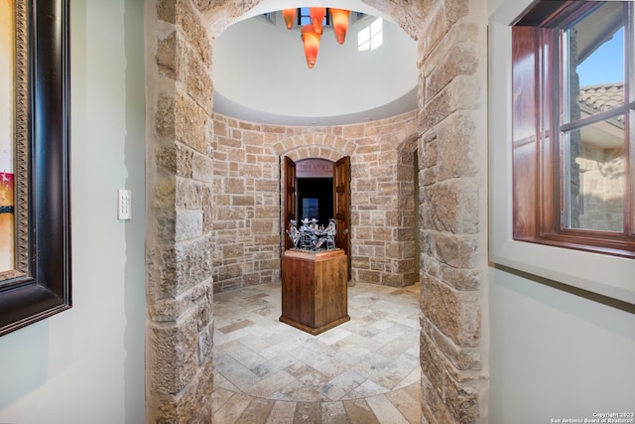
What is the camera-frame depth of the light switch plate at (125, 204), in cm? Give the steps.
Edges: (124, 189), (124, 220)
True span parallel to the image plane ≈ 12.2 cm
Span in the image = 220 - 189 = 31 px
Focal length ≈ 260 px
Depth = focal length * true span / span in the image = 260 * 12.2 / 31 = 102.3 cm
